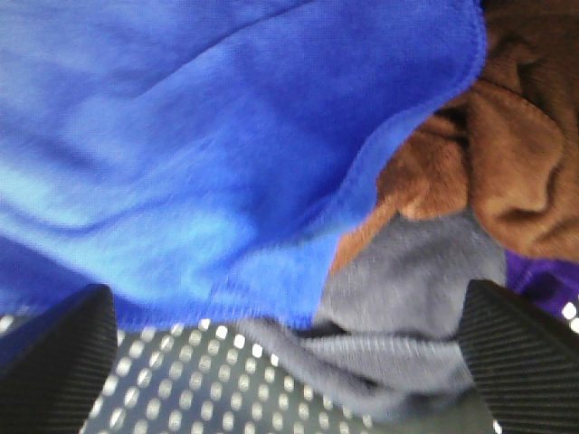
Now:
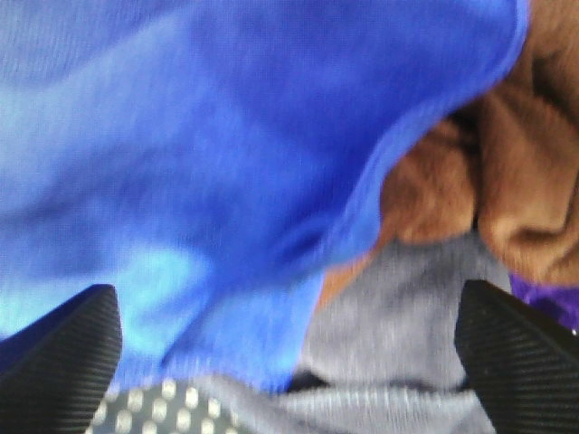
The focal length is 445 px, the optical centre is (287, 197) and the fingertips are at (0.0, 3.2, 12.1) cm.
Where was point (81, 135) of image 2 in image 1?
[157, 132]
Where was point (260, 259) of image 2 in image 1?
[287, 226]
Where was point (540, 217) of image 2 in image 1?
[522, 199]
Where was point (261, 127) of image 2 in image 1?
[291, 123]
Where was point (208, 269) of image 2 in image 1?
[251, 235]
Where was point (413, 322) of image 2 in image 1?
[415, 283]
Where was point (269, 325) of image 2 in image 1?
[292, 277]
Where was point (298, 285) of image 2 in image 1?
[309, 245]
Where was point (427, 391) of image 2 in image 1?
[423, 339]
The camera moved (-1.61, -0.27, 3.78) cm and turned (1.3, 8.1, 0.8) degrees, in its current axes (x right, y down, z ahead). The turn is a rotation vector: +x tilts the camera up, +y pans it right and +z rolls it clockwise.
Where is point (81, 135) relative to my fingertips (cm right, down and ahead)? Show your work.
In image 1: (157, 132)
Lens distortion: small
With the camera's turn undone = (157, 132) rotated by (-1.3, -8.1, -0.8) degrees = (85, 141)
Shift in y = 141 - 135 = 6 px, too small to triangulate
Estimated depth: about 13.1 cm
Right of the camera = (x - centre x) * depth / focal length = (81 - 287) * 13.1 / 445 = -6.1 cm
Down from the camera = (y - centre y) * depth / focal length = (135 - 197) * 13.1 / 445 = -1.8 cm
From the fingertips = (right, down, depth) - fingertips = (-6.1, -1.8, 13.1) - (0.0, 3.2, 12.1) = (-6.1, -5.0, 1.0) cm
Is that point where the fingertips would close? no
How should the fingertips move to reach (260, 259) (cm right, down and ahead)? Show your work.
In image 1: (287, 226)
Lens distortion: small
With the camera's turn undone = (287, 226) rotated by (-1.3, -8.1, -0.8) degrees = (224, 237)
Shift in x = 224 - 260 = -36 px
Pixels from centre = 224 - 287 = -63 px
Depth = (focal length * move right - pixels from centre * move ahead) / shift = (445 * (-1.61) - (-63) * 3.78) / (-36) = (-716.45 - (-238.14)) / (-36) = -478.31 / (-36) = 13.3 cm
Right of the camera = (x - centre x) * depth / focal length = (260 - 287) * 13.3 / 445 = -0.8 cm
Down from the camera = (y - centre y) * depth / focal length = (259 - 197) * 13.3 / 445 = 1.9 cm
From the fingertips = (right, down, depth) - fingertips = (-0.8, 1.9, 13.3) - (0.0, 3.2, 12.1) = (-0.8, -1.3, 1.2) cm
Is that point where the fingertips would close? no
